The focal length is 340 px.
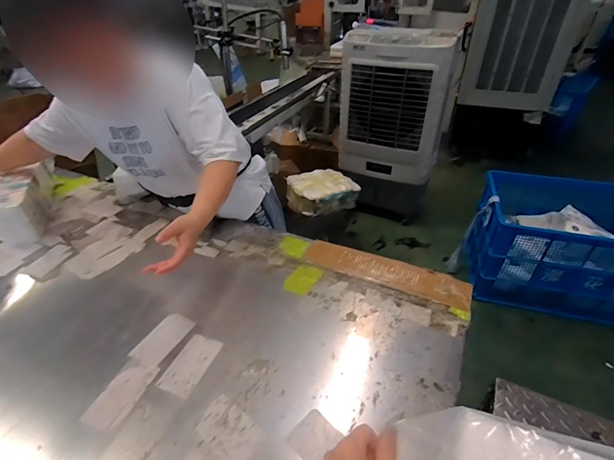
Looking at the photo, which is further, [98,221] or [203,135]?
[98,221]

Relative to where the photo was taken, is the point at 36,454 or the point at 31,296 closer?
the point at 36,454

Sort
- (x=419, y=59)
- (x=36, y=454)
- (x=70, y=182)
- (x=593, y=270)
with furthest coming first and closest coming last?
(x=419, y=59)
(x=593, y=270)
(x=70, y=182)
(x=36, y=454)

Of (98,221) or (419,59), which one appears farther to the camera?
(419,59)

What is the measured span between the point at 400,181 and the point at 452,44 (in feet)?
2.450

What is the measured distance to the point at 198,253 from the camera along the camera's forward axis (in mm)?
937

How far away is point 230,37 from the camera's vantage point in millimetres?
1946

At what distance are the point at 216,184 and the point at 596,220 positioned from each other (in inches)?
71.55

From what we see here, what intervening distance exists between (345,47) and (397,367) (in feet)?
5.363

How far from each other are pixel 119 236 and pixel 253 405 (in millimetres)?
657

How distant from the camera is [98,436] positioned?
581mm

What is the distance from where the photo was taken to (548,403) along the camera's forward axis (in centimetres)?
87.6

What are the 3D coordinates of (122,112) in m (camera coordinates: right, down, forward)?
(-0.449, -0.287, 0.839)

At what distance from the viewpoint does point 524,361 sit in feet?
4.487

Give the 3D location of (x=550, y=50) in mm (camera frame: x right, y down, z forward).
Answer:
(1519, -1116, 2143)

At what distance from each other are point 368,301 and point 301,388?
26.2 cm

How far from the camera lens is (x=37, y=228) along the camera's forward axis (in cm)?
96.9

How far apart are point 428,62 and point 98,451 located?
6.040ft

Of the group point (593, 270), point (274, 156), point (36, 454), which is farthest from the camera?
point (274, 156)

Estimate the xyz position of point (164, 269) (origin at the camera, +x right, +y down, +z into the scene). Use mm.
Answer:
(-275, 77, 663)

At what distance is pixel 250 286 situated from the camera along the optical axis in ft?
2.782

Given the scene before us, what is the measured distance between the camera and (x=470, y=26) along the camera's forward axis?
234.6 cm

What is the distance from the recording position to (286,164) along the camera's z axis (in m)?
2.308
